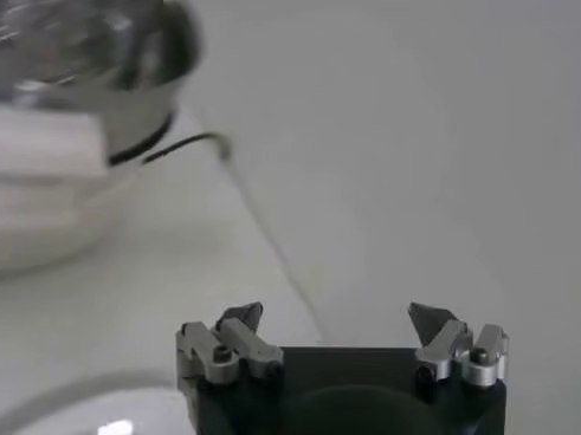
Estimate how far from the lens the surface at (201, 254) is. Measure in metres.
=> Approximately 0.447 metres
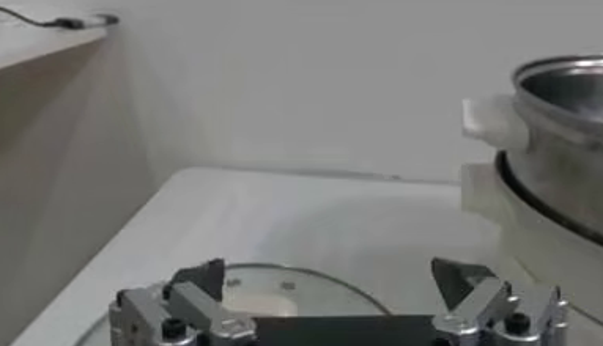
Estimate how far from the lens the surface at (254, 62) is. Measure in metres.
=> Approximately 0.726 metres
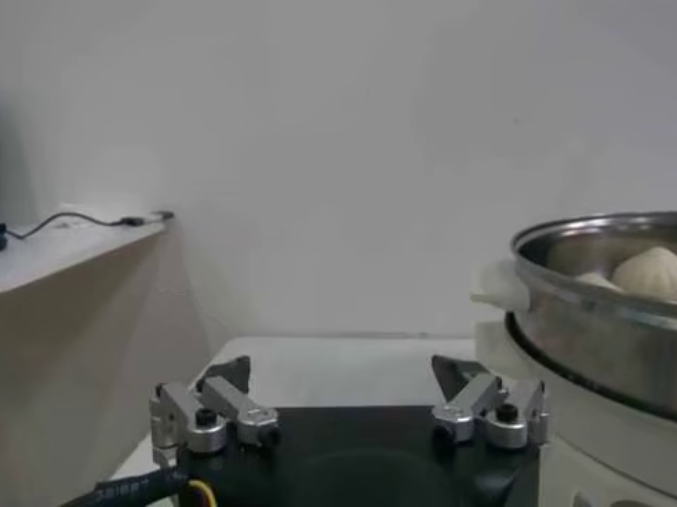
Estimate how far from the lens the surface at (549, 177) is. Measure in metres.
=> Approximately 0.645 metres
